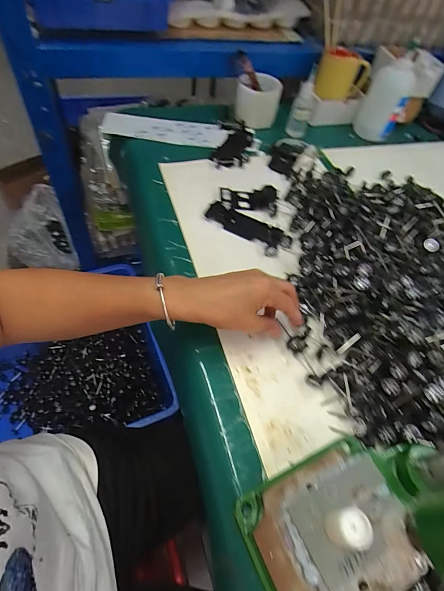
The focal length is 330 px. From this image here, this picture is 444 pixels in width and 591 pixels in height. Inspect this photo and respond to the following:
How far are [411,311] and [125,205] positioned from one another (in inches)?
27.94

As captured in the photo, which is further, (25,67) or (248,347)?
(25,67)

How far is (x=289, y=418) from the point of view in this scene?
359 mm

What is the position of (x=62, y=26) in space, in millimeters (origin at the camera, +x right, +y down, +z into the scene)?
(-275, -463, 566)

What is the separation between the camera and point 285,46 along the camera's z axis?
69.4 centimetres

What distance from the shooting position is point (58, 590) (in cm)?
27.3

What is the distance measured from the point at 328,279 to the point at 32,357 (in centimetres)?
106.5

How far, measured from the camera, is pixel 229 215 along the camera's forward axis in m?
0.528

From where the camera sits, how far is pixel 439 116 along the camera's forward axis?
0.814 m

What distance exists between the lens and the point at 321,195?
0.560 metres

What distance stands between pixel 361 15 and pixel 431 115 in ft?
0.934

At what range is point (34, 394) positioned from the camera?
1059 millimetres

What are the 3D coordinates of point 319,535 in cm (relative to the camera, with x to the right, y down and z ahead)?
(8.1, 19.8, 27.1)

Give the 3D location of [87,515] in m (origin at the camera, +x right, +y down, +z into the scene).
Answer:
(-0.152, 0.248, 0.371)

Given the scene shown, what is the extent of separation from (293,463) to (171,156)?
563 millimetres

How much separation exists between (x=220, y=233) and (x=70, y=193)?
1.811 ft

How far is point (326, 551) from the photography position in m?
0.264

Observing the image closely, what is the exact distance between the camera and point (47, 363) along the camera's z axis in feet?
3.604

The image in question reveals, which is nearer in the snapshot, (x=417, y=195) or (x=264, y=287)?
(x=264, y=287)

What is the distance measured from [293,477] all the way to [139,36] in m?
0.698

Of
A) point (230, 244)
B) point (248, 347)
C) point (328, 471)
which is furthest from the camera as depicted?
point (230, 244)

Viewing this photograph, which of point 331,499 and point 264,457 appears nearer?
point 331,499

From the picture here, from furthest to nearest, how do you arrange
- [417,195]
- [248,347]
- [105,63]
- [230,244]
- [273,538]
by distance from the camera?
[105,63] → [417,195] → [230,244] → [248,347] → [273,538]
